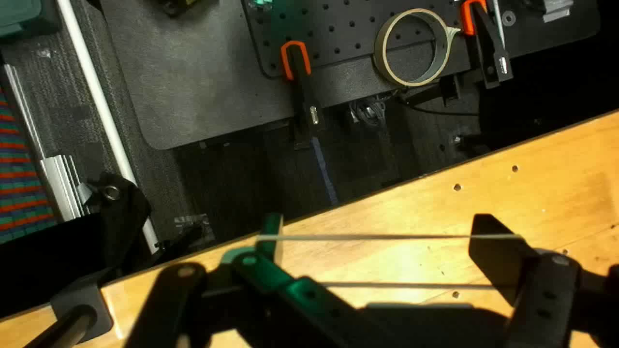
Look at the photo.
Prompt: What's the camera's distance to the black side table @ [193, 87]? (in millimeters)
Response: 402 mm

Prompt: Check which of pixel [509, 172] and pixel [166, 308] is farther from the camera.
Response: pixel [509, 172]

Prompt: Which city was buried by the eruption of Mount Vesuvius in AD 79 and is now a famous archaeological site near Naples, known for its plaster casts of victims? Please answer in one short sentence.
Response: The city was Pompeii.

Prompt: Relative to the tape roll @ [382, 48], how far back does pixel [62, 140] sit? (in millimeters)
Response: 672 mm

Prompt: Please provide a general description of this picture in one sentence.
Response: The picture shows a black gripper with a pale band stretched between its fingers above a light wooden surface, with a dark table holding a roll of tape and orange-and-black clamps beyond it.

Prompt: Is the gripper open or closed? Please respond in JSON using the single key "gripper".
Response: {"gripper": "open"}

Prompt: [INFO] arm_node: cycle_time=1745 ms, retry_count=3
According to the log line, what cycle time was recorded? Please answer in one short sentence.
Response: The recorded cycle time was 1745 ms.

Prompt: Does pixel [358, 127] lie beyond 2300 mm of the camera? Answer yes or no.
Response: no

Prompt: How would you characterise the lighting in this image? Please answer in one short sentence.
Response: The lighting is uneven, with a bright lower area and deep shadows elsewhere.

